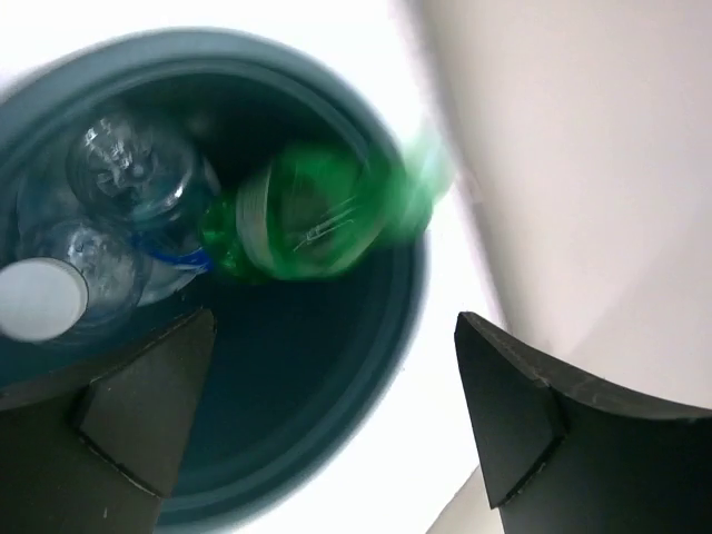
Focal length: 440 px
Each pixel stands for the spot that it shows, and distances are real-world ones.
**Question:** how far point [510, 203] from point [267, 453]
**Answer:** About 502 mm.

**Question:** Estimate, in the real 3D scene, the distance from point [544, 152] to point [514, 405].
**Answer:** About 497 mm.

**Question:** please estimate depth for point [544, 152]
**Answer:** About 518 mm.

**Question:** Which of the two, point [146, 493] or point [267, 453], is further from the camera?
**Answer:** Point [267, 453].

